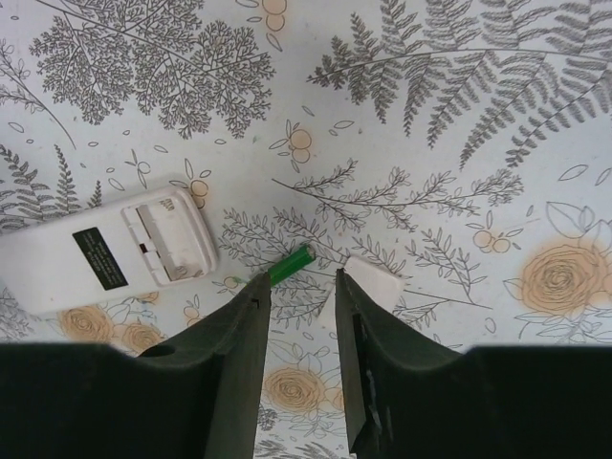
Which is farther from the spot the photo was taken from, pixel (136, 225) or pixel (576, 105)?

pixel (136, 225)

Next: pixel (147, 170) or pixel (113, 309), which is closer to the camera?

Should be pixel (147, 170).

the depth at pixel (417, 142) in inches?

That's 7.0in.

